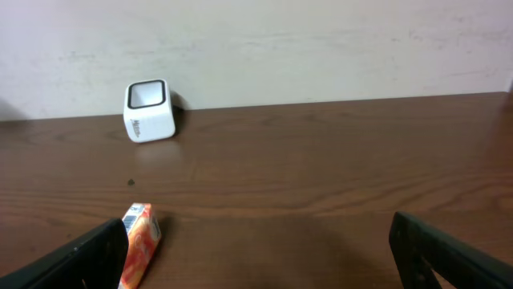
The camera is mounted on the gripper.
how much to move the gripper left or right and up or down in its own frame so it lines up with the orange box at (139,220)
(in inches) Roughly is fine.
4 in to the left, 4 in down
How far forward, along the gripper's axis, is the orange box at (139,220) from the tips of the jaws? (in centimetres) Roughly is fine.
13 cm
